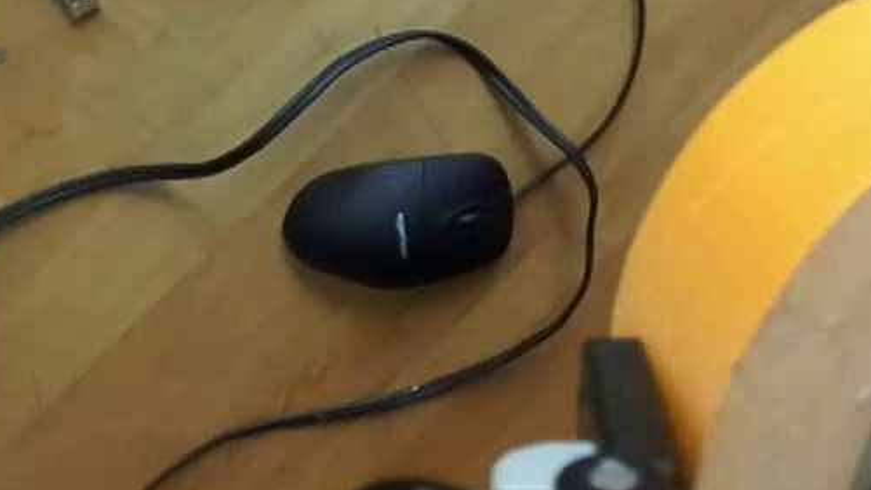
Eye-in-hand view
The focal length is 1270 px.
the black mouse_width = 5.8 centimeters
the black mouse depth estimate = 57.6 centimeters
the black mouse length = 10.9 centimeters
